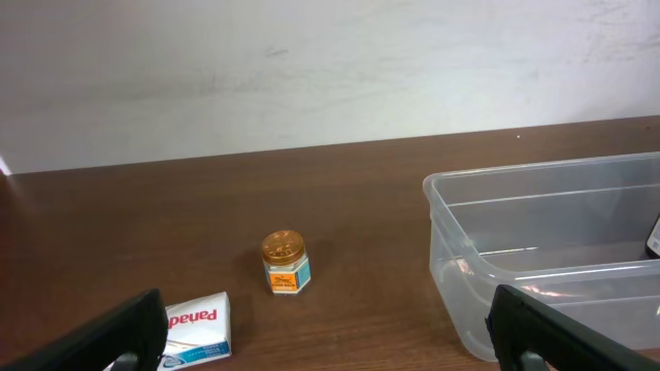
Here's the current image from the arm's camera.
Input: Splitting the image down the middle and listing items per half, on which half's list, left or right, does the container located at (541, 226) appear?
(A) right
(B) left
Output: A
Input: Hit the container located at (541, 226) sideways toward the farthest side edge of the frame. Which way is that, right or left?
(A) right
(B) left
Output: B
